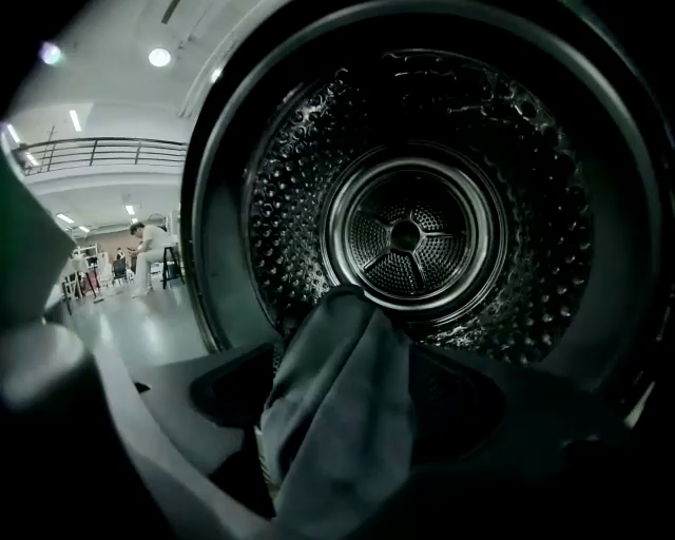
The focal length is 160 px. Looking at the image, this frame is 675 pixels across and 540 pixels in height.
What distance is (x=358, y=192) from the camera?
0.51m

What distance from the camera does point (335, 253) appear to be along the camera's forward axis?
0.57 meters

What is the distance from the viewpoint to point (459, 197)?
36.8cm

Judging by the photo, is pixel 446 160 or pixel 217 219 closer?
pixel 217 219

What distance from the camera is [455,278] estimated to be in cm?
41.2

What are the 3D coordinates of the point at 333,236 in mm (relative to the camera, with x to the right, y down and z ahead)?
(-9, -111, 567)

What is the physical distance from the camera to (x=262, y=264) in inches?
14.21

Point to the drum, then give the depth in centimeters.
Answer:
(407, 237), 46.6 centimeters

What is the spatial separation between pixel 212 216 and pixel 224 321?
0.439 ft

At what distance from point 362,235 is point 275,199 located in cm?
30.2

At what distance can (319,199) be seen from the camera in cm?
50.7

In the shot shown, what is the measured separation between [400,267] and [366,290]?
144 millimetres

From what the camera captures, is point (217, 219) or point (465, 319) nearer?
point (217, 219)

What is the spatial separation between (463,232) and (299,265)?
50.2cm

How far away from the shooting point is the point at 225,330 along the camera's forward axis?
0.17 m

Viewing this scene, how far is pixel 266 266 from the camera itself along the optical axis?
373 millimetres

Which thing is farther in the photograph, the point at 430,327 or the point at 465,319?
the point at 430,327

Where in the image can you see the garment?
[338, 389]

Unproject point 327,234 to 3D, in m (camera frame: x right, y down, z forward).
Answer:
(-0.032, -0.119, 0.566)
